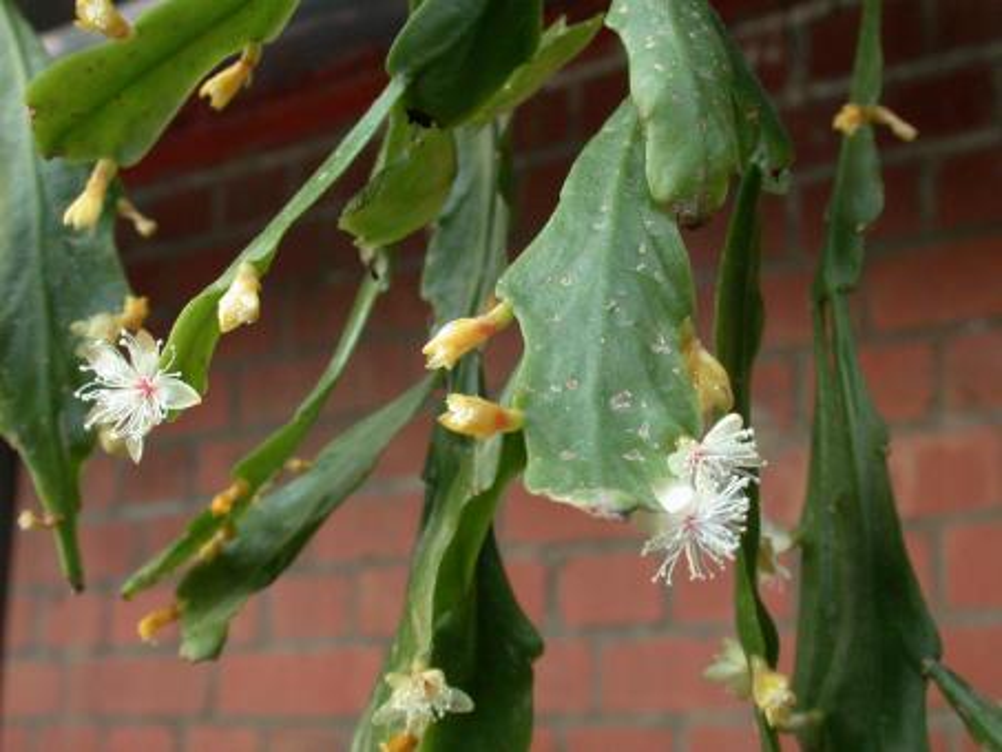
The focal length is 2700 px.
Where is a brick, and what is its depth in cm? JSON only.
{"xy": [299, 682], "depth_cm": 352.0}
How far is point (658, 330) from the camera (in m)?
1.492
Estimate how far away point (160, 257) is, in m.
3.802
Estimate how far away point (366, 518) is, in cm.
347.6
